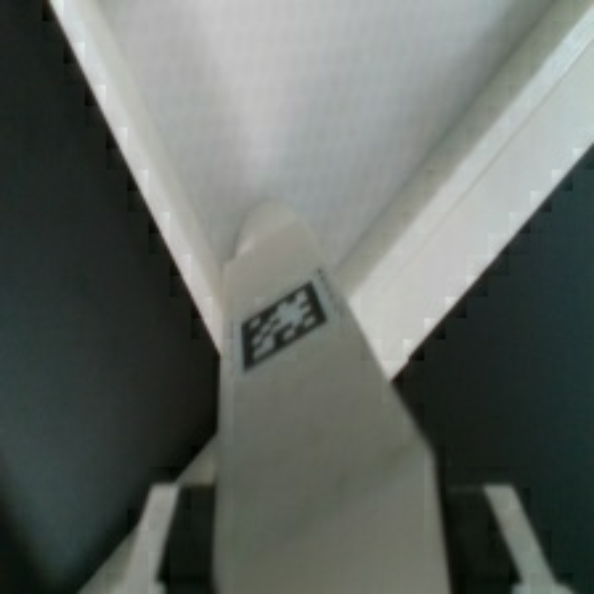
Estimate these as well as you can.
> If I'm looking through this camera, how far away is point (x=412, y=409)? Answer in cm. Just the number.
21.2
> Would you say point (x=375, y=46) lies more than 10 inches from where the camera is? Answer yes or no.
No.
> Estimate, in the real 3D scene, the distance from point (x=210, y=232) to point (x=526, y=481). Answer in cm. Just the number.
18.2
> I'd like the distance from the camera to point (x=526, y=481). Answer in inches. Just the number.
9.0
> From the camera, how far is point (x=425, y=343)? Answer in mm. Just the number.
206
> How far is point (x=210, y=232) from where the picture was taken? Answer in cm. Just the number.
18.4
